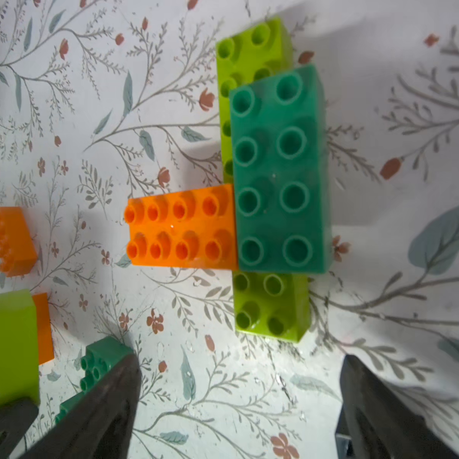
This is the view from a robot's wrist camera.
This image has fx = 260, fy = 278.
In the wrist camera frame, the gripper points at the lime base brick at 270,297 by going up.
Measured along the approach axis, the fingertips are short of the orange brick at 7,225 by 18 cm.
The camera's distance to the lime base brick at 270,297 comes out to 11 cm.
The side of the gripper that the orange brick at 7,225 is on is the left.
